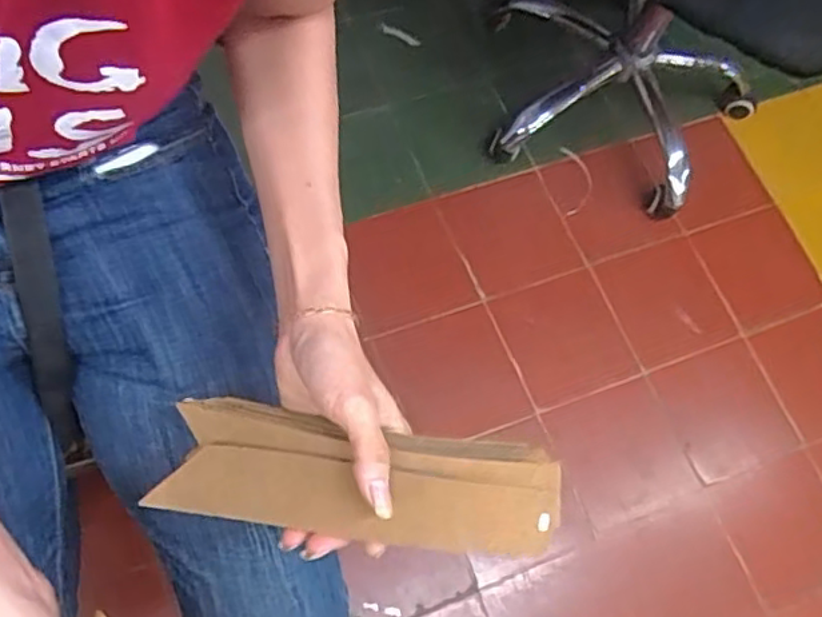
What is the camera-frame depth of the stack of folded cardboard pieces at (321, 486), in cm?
41.9
